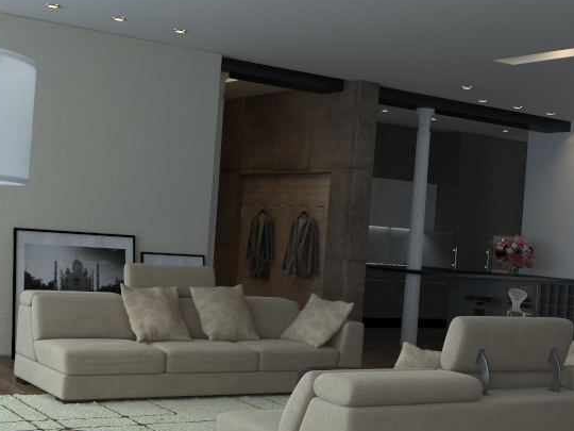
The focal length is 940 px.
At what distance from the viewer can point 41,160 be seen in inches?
328

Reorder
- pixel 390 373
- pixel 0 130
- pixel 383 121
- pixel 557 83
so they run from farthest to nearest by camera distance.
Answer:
pixel 383 121, pixel 557 83, pixel 390 373, pixel 0 130

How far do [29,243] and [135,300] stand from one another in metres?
1.72

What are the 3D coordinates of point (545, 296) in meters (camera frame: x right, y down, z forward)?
(3.34, 1.05, 12.41)

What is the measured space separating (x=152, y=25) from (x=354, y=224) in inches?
134

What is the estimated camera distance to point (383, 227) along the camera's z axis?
1468cm

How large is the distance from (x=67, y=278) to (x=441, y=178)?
780cm

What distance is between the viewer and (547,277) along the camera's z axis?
12.7m

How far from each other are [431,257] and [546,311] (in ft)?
9.05

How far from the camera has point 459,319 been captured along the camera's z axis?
173 inches

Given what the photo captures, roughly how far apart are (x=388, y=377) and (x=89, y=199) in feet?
17.1

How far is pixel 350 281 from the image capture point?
34.1 ft

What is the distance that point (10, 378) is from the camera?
23.3 ft

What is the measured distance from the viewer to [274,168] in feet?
38.2

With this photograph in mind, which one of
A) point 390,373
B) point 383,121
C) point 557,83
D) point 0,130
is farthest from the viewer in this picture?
point 383,121

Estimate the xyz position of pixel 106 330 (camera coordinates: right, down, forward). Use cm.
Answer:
(-134, 85, 691)

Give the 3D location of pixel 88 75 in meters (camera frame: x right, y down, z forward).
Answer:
(-1.82, -1.29, 8.57)

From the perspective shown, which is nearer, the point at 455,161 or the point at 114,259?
the point at 114,259

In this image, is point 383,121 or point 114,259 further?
point 383,121

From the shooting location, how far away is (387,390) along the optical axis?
3887 millimetres

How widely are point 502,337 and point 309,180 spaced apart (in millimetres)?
6822

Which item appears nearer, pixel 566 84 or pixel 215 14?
pixel 215 14

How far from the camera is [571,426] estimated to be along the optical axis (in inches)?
179
